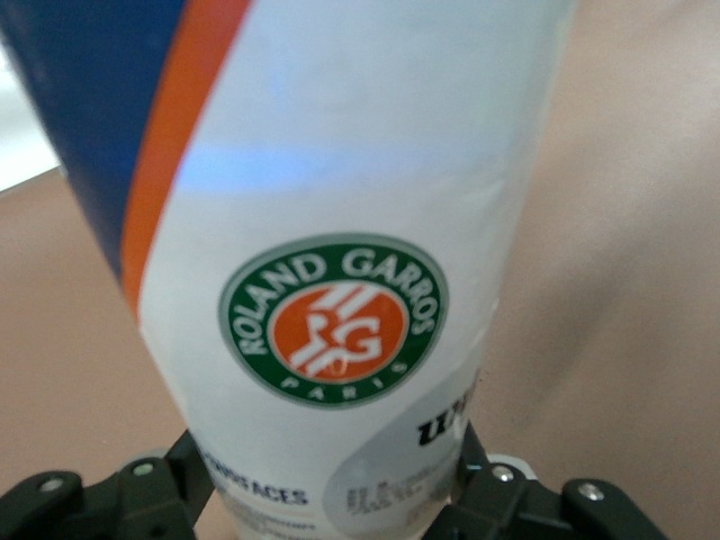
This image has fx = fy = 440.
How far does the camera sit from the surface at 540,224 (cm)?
37
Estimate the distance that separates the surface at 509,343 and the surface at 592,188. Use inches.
8
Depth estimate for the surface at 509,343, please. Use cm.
28
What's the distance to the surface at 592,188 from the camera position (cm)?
40
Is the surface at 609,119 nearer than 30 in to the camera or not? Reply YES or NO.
YES.
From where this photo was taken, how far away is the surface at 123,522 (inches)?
3
